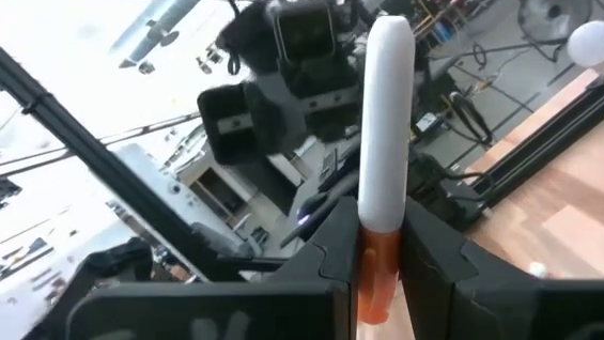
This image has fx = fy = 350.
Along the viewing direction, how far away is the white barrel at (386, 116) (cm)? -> About 8.0 centimetres.
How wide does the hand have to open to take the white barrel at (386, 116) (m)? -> Around 0.011 metres across.
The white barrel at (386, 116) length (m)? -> That's around 0.052 metres.
